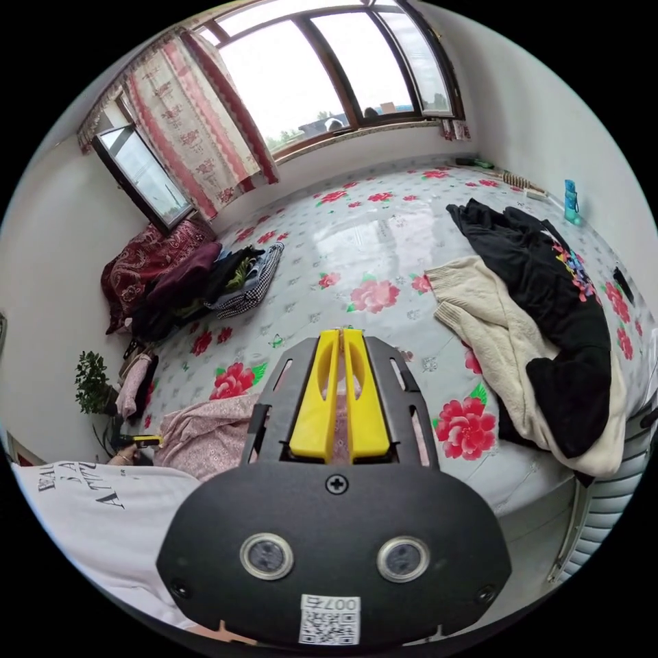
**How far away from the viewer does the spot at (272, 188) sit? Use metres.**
1.259 metres

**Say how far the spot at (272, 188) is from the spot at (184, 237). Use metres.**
0.877 metres

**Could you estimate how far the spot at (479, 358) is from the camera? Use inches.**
12.6 inches

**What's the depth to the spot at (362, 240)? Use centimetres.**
69.2 centimetres

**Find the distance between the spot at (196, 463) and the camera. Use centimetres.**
41.2 centimetres

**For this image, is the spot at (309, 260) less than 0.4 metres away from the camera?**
No

